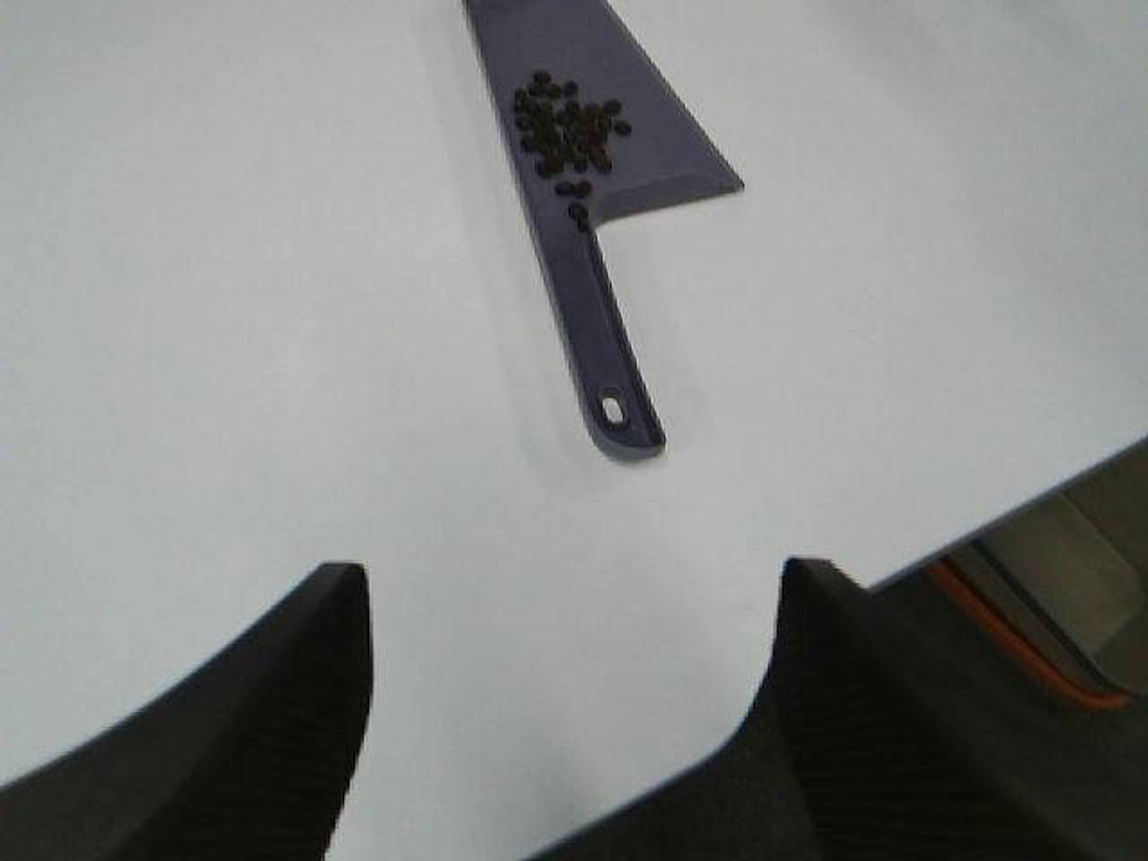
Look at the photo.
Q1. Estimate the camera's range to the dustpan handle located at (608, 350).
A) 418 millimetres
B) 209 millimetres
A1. A

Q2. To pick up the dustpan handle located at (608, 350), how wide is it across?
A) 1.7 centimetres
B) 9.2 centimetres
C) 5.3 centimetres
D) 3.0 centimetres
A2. D

